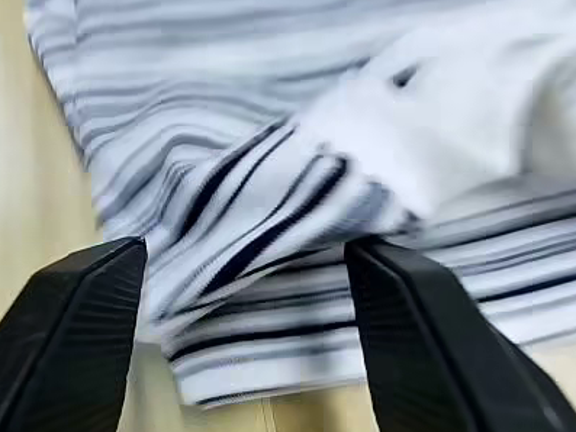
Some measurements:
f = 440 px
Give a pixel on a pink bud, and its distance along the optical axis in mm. No pink bud in view.
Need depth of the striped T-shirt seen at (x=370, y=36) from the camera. Around 147 millimetres.
